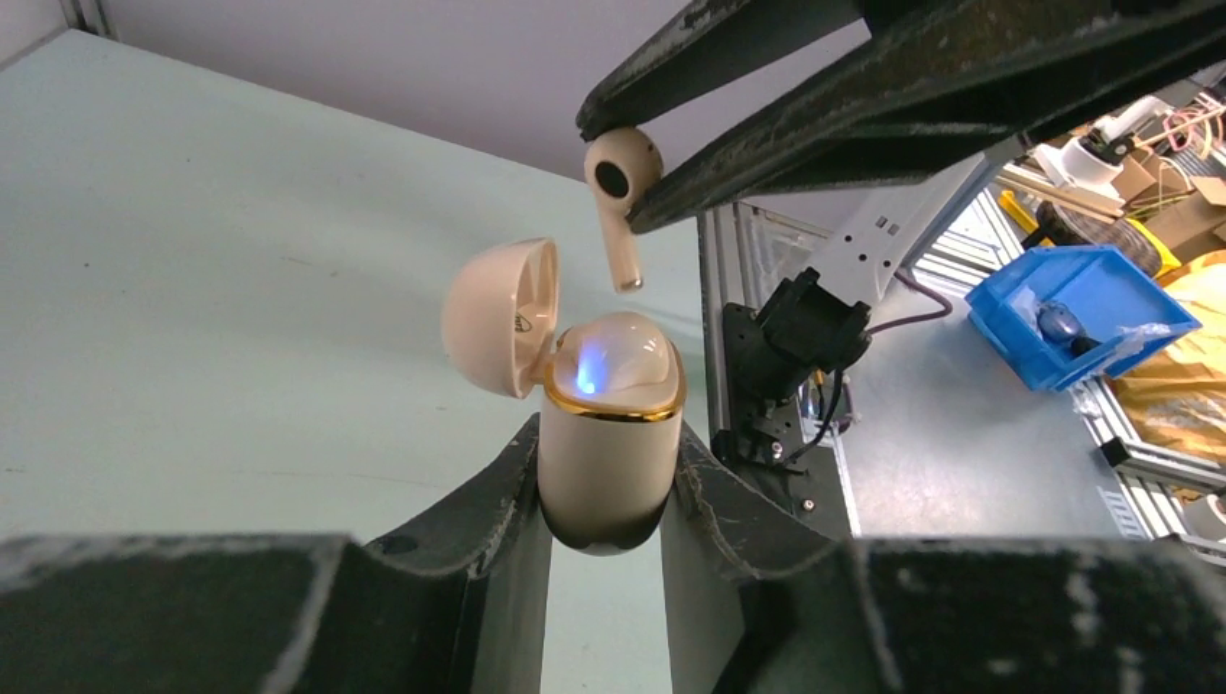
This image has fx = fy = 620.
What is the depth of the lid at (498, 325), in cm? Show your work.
Physical size ~ 2.2 cm
Edge pixels: (495, 392), (503, 246)
Size in pixels = sqrt((503 - 495)**2 + (392 - 246)**2) = 146 px
Depth = focal length * physical size / size in pixels = 620 * 2.2 / 146 = 9.3 cm
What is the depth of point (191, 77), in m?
0.657
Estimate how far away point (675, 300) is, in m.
0.672
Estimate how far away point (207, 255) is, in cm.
51.8
